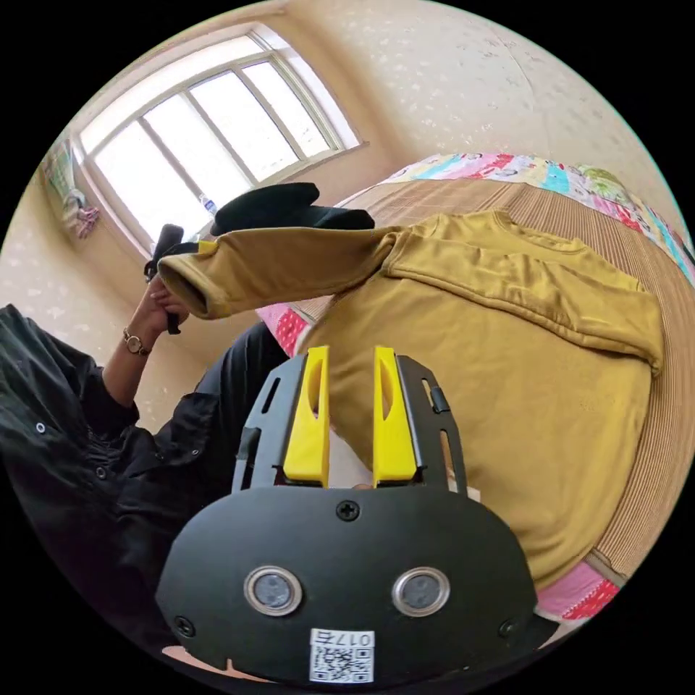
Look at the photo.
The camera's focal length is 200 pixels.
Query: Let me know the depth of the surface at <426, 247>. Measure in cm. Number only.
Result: 34.5
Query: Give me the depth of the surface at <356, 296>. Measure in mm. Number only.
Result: 356
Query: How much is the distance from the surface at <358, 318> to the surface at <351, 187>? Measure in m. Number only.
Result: 1.699
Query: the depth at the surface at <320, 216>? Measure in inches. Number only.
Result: 19.5
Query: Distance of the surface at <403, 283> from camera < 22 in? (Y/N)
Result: Y
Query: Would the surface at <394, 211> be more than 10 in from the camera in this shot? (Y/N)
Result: Y
